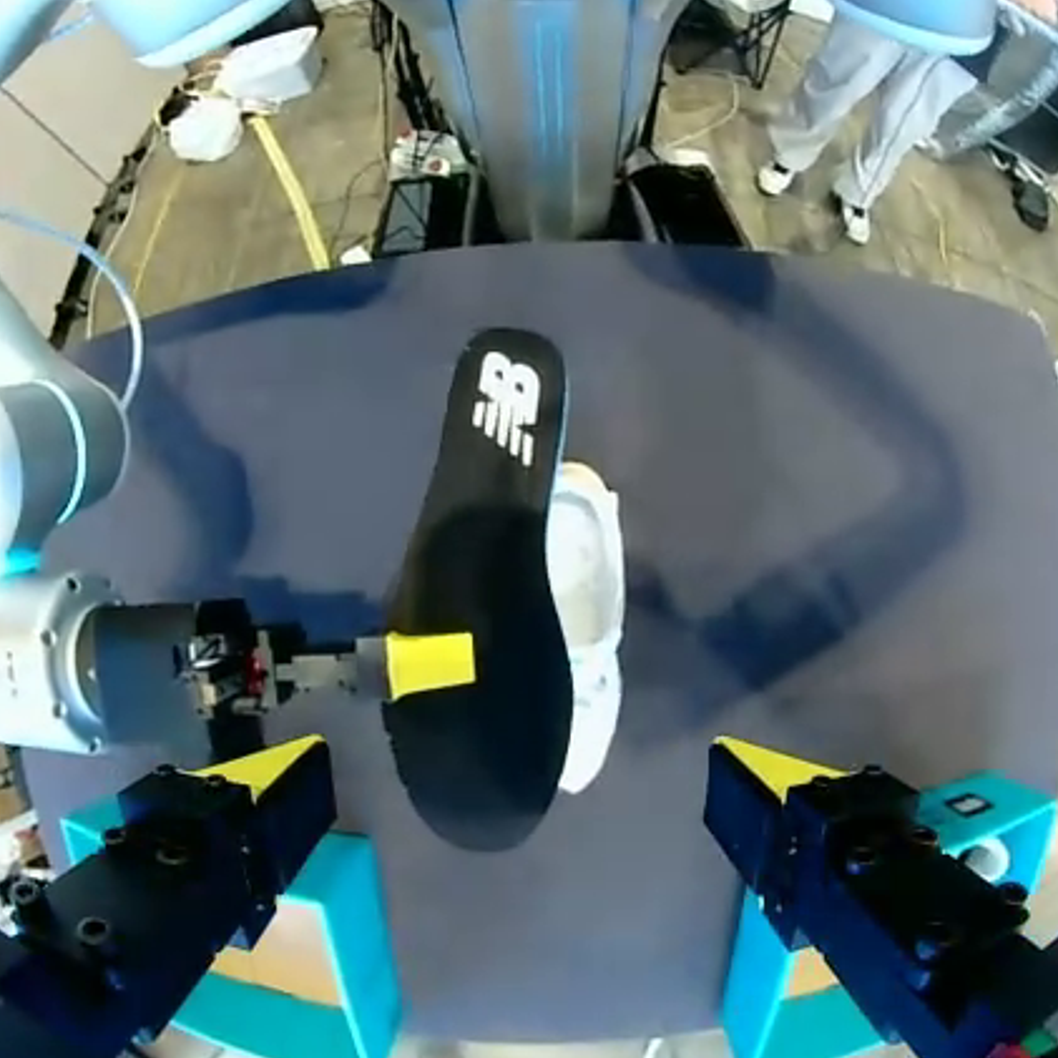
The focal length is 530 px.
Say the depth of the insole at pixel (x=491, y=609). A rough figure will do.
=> 9 in
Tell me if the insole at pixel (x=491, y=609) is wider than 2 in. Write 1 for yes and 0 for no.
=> 1
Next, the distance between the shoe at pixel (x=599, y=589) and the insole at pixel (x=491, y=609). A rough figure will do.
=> 8 in
